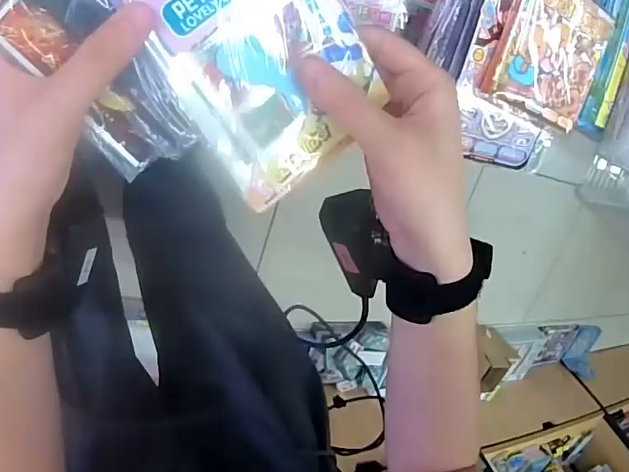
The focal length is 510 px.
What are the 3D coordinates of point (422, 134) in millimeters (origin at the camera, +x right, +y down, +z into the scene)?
(51, -46, 229)

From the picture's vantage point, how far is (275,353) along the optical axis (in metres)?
0.571

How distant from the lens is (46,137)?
0.165 meters

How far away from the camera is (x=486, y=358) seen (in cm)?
162.9

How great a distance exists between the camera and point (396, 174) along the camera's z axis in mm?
229

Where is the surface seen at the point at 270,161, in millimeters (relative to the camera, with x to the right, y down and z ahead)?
(-20, -35, 238)

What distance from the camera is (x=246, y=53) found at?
208mm

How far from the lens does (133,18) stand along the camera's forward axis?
0.550ft

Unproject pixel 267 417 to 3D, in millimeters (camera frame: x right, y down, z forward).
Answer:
(-43, 185, 497)

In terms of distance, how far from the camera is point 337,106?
0.223 meters

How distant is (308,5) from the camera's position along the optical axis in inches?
8.27

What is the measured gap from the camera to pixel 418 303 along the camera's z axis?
276 millimetres
